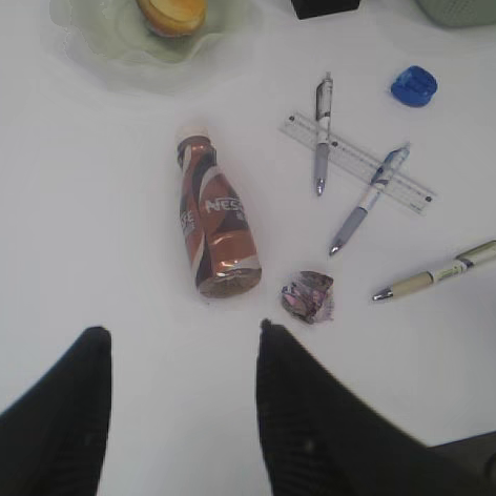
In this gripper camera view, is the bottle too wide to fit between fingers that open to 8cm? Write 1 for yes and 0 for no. 0
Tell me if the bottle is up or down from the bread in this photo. Down
